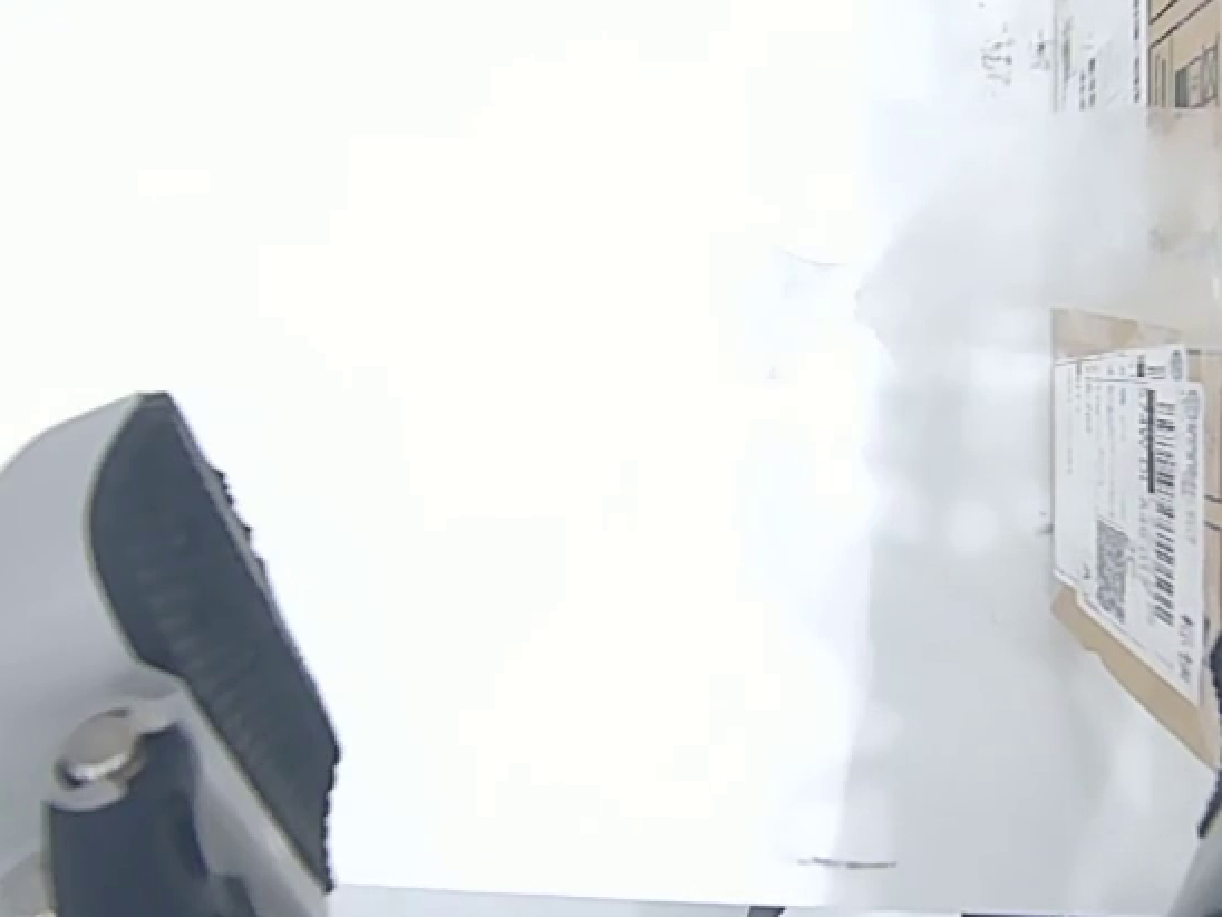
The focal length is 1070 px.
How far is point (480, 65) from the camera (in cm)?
38.0
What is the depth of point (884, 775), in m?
0.398
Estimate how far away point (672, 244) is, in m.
0.384
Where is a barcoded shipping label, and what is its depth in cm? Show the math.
Position in the image: (1131, 420)
Opposite edges: (1128, 353), (1128, 648)
Span in the image = 648 − 353 = 295 px
Physical span ≈ 8.3 cm
Depth = focal length × physical span ÷ span in the image = 1070 × 8.3 ÷ 295 = 30.1 cm
